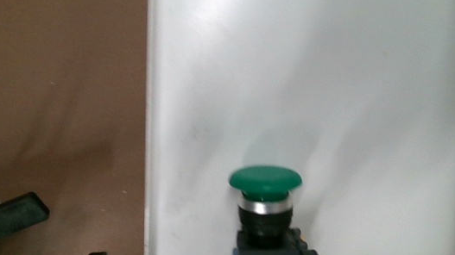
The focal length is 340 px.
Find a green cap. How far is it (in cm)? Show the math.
Pixel: (262, 183)
Edge pixels: (230, 183), (300, 183)
Size in the image = 300 - 230 = 70 px
Actual size ~ 3.8 cm
Depth = focal length * actual size / size in the image = 340 * 3.8 / 70 = 18.5 cm
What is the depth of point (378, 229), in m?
0.214
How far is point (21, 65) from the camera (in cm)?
27.0
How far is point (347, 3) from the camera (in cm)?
20.2
